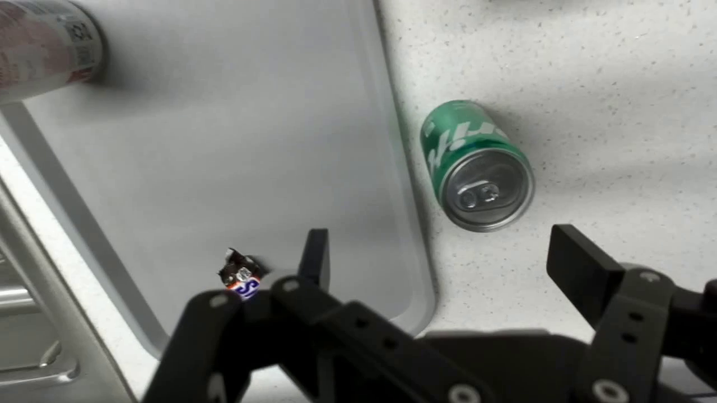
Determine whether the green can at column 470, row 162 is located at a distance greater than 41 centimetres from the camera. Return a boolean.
false

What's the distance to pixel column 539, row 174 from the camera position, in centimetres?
I'd say 33.3 centimetres.

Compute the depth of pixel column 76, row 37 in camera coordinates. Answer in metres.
Maybe 0.268 metres.

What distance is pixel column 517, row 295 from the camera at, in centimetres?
I'd say 38.7 centimetres.

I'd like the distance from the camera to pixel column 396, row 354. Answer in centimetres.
Pixel column 396, row 354 sits about 8.3 centimetres away.

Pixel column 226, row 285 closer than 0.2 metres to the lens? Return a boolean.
false

